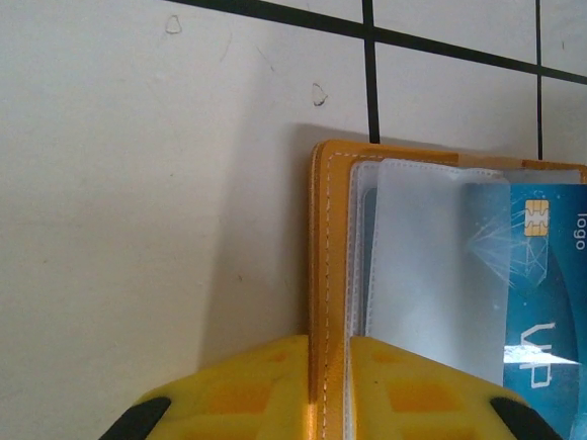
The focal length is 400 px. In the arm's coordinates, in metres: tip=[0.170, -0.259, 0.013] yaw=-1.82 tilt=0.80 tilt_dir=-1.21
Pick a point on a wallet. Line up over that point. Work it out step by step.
Wallet: at (326, 228)
Spot straight below the gripper: (327, 355)
Error right in the image: about -0.003 m
Error up in the image: about 0.030 m
Image right, in the arm's axes = (cos(yaw), sin(yaw)) = (cos(-1.82), sin(-1.82)) = (-0.247, -0.969)
Image up, in the arm's axes = (-sin(yaw), cos(yaw)) = (0.969, -0.247)
Move = error right * image right + error up * image up = -0.003 * (-0.247, -0.969) + 0.030 * (0.969, -0.247) = (0.030, -0.005) m
Goal = tip + move = (0.170, -0.259) + (0.030, -0.005) = (0.200, -0.264) m
Length of the move = sqrt(0.030^2 + (-0.005)^2) = 0.030 m
Lined up to begin with (within 0.02 m)? 0.030 >= 0.02, so no
